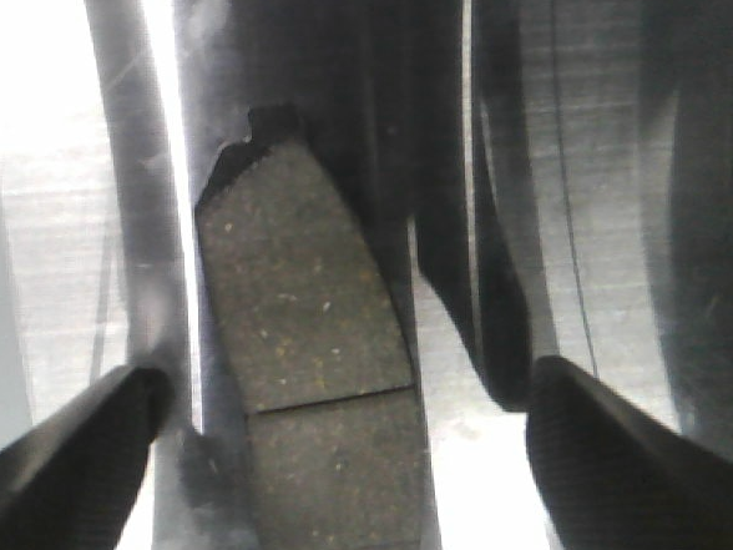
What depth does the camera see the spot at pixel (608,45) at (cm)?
12.2
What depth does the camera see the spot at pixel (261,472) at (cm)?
12.7
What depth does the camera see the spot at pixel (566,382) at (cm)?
10.9
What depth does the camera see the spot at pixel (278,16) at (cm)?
11.5
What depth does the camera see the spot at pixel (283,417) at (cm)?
12.4
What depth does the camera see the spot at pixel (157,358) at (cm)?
12.3
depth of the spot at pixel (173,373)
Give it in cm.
12.4
